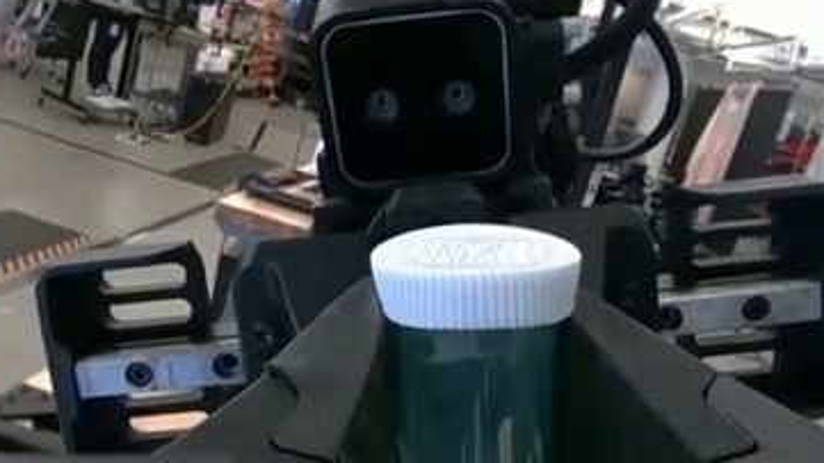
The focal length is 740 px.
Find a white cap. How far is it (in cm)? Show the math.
Position in the image: (475, 274)
Opposite edges: (375, 277), (578, 277)
Apparent span = 578 - 375 = 203 px
Real span ≈ 2.5 cm
Depth = focal length · real span / apparent span = 740 · 2.5 / 203 = 9.1 cm
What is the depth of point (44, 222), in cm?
335.6
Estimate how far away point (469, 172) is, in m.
0.194
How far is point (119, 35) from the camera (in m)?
5.268
